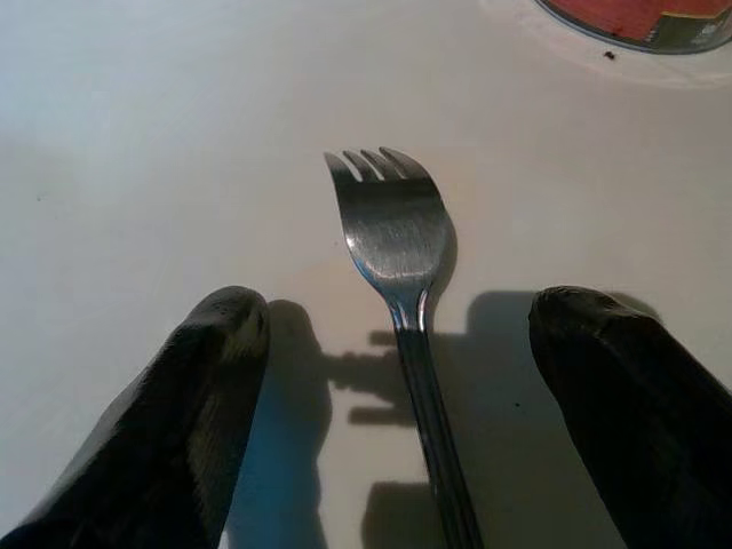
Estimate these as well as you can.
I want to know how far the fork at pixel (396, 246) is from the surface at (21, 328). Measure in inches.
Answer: 3.5 inches
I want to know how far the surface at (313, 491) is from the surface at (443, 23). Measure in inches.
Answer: 7.0 inches
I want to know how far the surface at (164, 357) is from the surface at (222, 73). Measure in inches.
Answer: 4.7 inches
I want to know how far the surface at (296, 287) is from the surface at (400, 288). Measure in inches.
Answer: 1.0 inches
